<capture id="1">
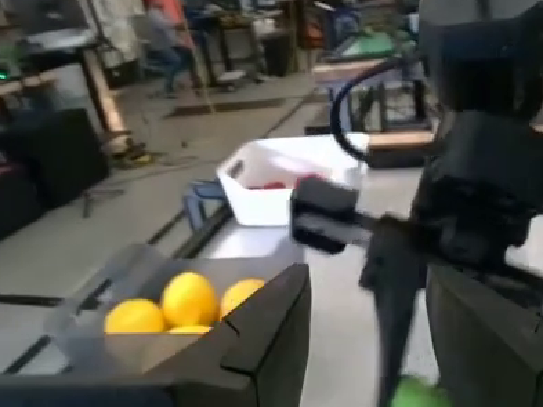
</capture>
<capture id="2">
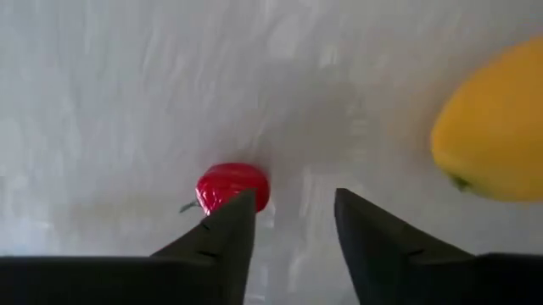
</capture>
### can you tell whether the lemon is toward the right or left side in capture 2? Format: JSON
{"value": "right"}

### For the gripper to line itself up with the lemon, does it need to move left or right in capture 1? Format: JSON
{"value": "left"}

